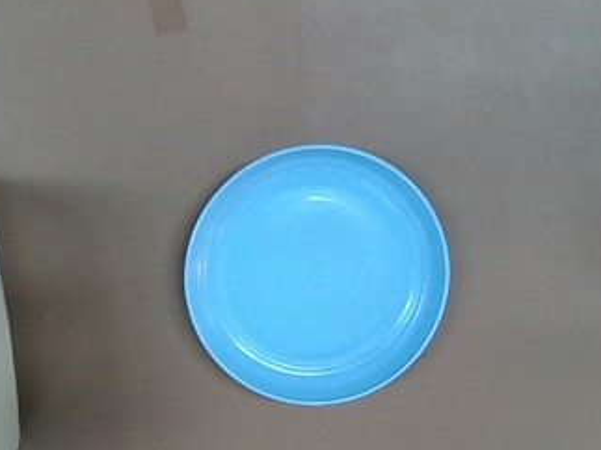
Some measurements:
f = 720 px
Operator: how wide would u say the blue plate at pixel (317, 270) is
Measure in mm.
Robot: About 200 mm.
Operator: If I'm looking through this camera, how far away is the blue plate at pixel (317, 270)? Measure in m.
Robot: About 0.558 m.
